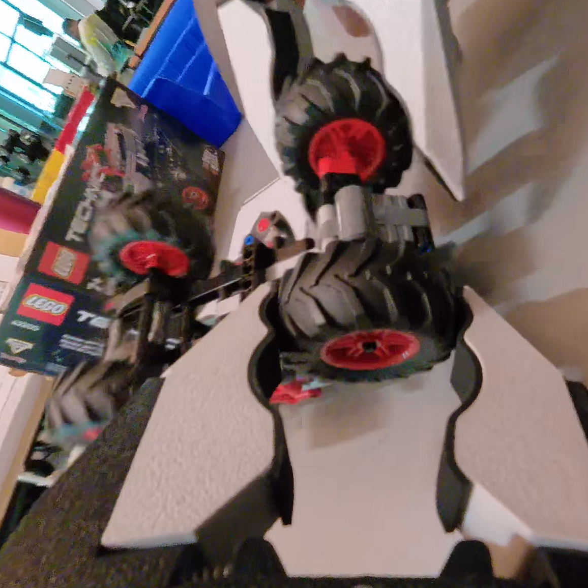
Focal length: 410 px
The spot at pixel (x=484, y=173) is at a depth of 20.1 cm.
Seen from the camera, the spot at pixel (x=49, y=254) lies at a depth of 38.5 cm.
The direct distance between the spot at pixel (x=507, y=538) and the spot at pixel (x=518, y=61) works out to 24.3 cm.
Between the spot at pixel (x=252, y=397) and the spot at pixel (x=58, y=417), the more distant from the lens is the spot at pixel (x=58, y=417).
Checking the spot at pixel (x=497, y=529) against the spot at pixel (x=518, y=61), the farther from the camera turns out to be the spot at pixel (x=518, y=61).
From the lens, the spot at pixel (x=507, y=538) is about 5.6 cm away.
